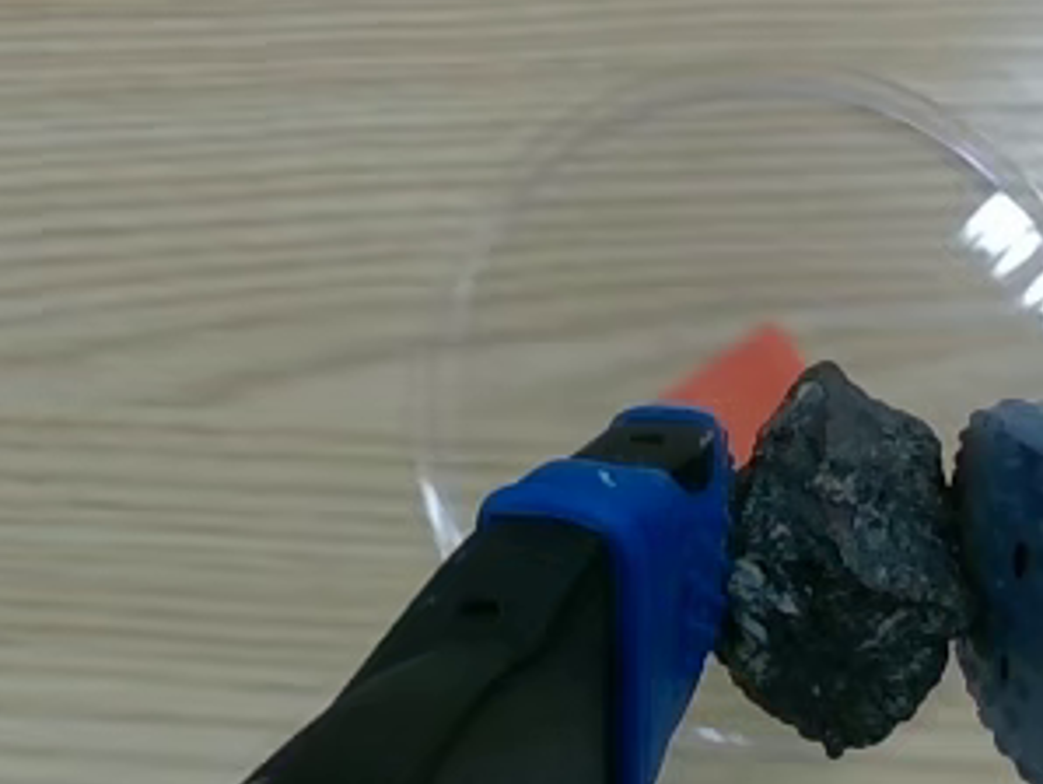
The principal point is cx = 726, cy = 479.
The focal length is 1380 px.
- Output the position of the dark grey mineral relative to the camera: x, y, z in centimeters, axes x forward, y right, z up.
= (13.6, 1.2, -1.2)
